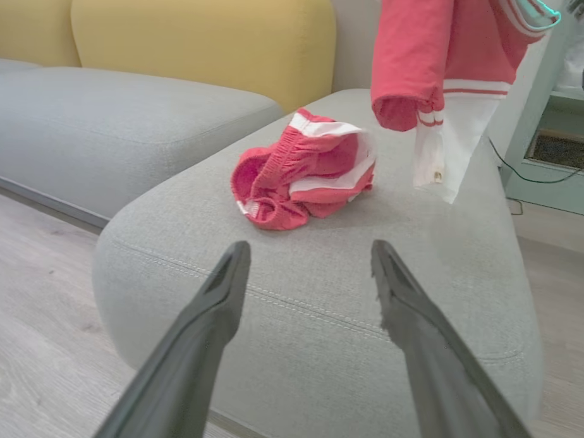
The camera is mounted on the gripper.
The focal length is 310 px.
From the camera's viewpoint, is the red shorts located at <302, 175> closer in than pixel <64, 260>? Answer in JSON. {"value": true}
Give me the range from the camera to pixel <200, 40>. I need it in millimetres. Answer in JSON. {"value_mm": 1146}
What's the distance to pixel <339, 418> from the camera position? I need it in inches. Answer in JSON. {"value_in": 12.7}
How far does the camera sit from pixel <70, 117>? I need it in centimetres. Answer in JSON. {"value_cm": 80.0}
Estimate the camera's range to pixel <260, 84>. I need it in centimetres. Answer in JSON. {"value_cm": 110.9}
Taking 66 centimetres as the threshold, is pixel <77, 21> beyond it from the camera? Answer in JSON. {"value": true}
